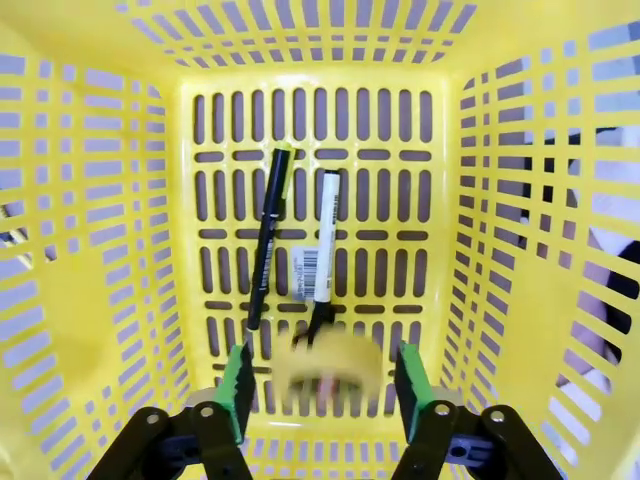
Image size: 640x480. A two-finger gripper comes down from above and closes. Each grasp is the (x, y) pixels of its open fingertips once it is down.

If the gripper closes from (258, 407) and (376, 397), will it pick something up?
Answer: No

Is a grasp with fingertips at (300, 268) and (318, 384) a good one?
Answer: No

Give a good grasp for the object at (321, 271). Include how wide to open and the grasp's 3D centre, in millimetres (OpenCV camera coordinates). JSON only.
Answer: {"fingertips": [[263, 354], [387, 333]], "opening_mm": 87, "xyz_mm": [3, 66, 241]}

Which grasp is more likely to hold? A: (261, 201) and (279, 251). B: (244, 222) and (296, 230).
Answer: B

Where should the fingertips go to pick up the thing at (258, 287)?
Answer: [[245, 237], [291, 247]]

